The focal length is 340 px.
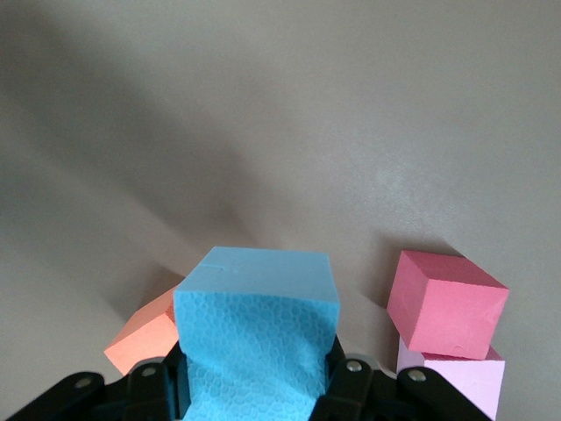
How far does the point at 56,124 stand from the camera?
0.890ft

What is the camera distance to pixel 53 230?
294mm

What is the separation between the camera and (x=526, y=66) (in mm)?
256

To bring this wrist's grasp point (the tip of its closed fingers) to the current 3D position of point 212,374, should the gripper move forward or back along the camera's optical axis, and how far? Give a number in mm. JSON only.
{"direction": "back", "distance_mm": 38}

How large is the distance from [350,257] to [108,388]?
21.9 centimetres

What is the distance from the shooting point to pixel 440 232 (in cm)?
29.0

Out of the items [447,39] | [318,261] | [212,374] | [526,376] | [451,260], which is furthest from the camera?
[526,376]

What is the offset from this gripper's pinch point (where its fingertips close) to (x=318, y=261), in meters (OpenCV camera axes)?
(0.028, -0.035, 0.002)

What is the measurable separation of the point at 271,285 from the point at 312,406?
0.048 meters

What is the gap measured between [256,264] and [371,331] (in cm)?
20.5

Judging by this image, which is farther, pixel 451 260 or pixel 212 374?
pixel 451 260

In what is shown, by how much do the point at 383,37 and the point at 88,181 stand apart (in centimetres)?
26.3

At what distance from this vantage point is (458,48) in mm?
254

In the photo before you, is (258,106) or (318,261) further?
(258,106)

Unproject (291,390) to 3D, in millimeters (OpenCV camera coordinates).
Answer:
(3, 67, 125)

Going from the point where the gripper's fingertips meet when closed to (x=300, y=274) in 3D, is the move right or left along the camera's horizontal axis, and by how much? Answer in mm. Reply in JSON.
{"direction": "right", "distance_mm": 18}

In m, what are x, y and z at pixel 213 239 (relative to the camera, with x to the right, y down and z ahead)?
(-0.060, 0.023, 0.293)

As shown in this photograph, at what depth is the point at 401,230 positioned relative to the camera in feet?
0.950

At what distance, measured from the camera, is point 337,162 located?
276 millimetres

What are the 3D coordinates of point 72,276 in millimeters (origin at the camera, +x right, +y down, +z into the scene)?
(-191, 59, 305)

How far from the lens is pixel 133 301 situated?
310 mm

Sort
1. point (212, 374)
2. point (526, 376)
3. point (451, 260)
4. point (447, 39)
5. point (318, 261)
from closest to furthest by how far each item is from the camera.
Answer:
point (212, 374)
point (318, 261)
point (447, 39)
point (451, 260)
point (526, 376)

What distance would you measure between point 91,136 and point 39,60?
66 mm

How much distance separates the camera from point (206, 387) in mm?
126

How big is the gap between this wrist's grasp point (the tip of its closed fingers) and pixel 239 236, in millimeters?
137

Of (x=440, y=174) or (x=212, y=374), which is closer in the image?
(x=212, y=374)

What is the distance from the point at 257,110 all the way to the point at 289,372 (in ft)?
0.656
